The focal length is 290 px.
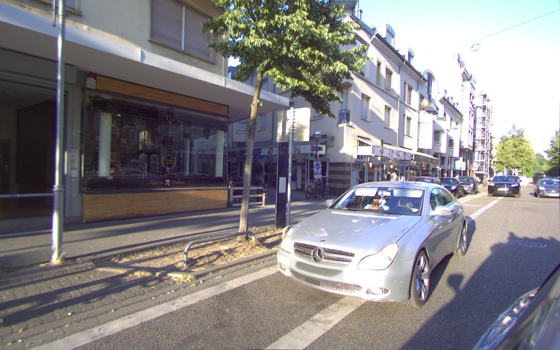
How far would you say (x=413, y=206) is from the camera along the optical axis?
484 cm

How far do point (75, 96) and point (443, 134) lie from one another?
118 ft

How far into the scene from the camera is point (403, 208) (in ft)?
14.6

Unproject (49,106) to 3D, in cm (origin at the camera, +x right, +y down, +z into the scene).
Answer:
(-686, -188, 876)

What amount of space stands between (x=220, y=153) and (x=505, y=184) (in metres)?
22.4

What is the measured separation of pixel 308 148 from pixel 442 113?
25223 mm

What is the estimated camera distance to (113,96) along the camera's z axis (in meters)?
8.04

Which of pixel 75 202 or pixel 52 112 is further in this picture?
pixel 52 112

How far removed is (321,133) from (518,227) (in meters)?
12.2

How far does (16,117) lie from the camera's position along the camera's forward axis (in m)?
10.5

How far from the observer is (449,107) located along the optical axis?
37.3 meters

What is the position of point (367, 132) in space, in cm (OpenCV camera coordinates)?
(608, -253, 1935)

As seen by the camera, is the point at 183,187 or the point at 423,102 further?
the point at 423,102

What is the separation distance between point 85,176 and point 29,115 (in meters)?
4.41

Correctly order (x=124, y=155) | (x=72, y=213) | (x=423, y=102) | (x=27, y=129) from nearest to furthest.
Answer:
1. (x=72, y=213)
2. (x=27, y=129)
3. (x=124, y=155)
4. (x=423, y=102)

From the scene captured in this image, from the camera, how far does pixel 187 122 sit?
9309 millimetres

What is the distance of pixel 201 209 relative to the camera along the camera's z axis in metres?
9.72

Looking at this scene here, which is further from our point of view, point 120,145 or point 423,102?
point 423,102

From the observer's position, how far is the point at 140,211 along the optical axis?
27.0 ft

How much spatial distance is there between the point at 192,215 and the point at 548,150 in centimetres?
7893

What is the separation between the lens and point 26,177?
1060cm

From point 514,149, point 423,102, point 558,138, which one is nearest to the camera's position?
point 423,102

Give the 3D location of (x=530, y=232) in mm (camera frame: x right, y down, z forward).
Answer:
(6641, 1512, 7559)
